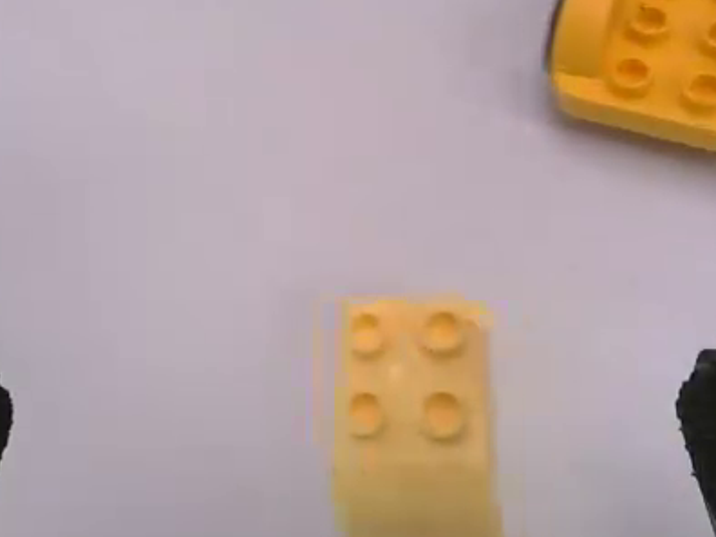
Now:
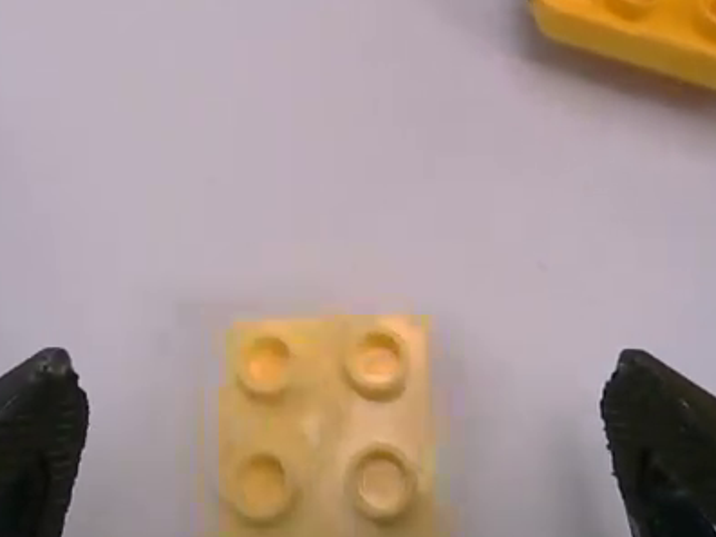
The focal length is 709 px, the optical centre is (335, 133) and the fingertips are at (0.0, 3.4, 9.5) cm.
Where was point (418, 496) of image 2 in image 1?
[468, 424]
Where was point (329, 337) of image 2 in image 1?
[408, 314]
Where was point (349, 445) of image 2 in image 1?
[422, 389]
